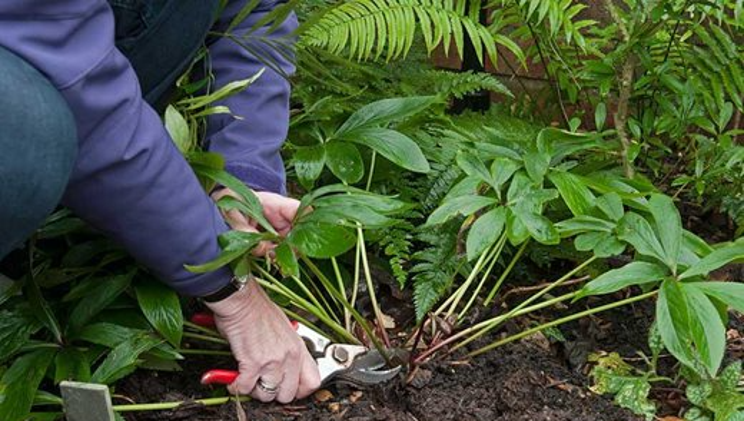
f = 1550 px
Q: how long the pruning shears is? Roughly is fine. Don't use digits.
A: twenty-one centimetres
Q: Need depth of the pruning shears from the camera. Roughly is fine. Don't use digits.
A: one hundred fifty centimetres
